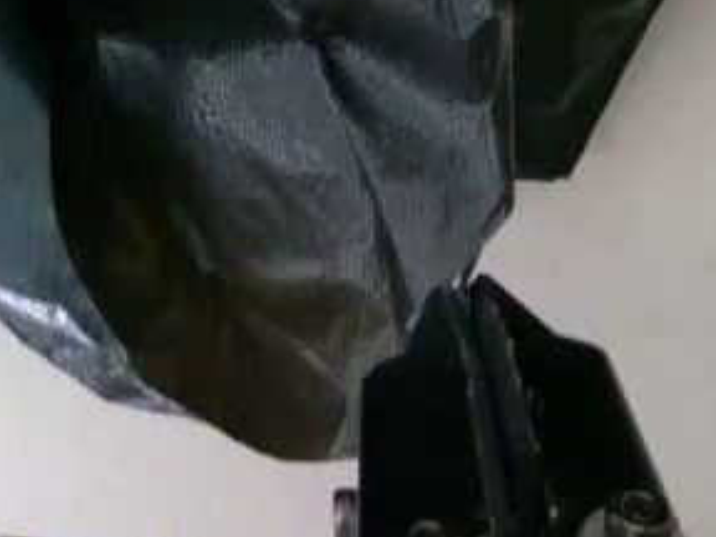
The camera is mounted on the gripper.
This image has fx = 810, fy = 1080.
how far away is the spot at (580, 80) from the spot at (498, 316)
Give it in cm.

Approximately 19.7 centimeters.

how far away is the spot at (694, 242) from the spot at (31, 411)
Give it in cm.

Approximately 40.5 centimeters.

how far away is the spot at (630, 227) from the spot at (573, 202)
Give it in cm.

Approximately 3.4 centimeters.

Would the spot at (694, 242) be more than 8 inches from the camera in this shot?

Yes.

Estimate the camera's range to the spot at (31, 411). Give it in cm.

Approximately 51.8 centimeters.

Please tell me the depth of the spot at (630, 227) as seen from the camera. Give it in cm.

Approximately 40.2 centimeters.

